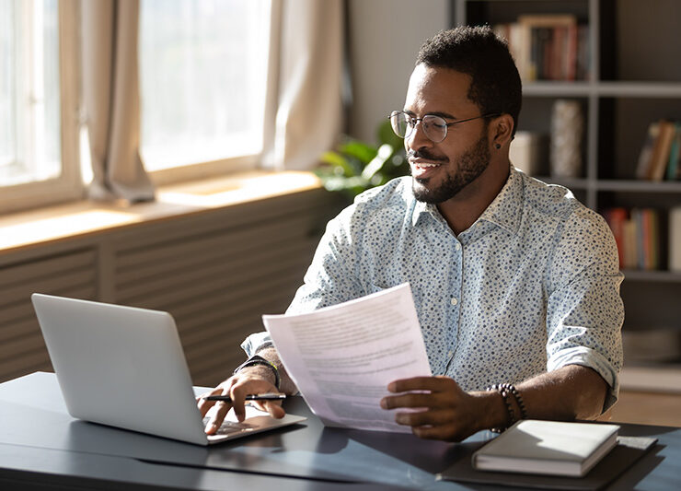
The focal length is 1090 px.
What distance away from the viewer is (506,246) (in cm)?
212

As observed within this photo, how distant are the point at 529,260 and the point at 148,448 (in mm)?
844

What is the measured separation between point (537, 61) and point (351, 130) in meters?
0.98

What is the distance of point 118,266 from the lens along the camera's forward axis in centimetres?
345

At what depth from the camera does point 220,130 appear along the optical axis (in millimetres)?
4688

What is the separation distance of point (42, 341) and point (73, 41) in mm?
1080

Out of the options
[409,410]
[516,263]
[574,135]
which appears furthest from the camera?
[574,135]

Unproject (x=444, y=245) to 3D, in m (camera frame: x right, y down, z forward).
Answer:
(0.20, 0.00, 2.16)

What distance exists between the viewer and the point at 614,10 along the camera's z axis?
4.53 meters

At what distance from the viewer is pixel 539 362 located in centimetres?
213

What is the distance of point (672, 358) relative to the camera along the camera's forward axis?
4.54 metres

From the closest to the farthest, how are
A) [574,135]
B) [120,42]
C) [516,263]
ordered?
[516,263] → [120,42] → [574,135]

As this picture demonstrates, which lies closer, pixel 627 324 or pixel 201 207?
pixel 201 207

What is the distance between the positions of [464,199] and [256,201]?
1.98m

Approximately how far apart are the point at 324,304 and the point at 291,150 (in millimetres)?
2667

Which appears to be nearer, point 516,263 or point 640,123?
point 516,263

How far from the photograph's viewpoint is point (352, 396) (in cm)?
163

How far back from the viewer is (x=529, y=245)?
2107 millimetres

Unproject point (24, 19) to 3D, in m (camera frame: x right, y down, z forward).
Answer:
(-1.03, -0.73, 3.54)

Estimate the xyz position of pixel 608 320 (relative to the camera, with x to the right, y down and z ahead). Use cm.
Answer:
(48, 13, 196)

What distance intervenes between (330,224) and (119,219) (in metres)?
1.40

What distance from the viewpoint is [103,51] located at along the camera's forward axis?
3637 mm

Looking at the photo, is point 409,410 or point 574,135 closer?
point 409,410
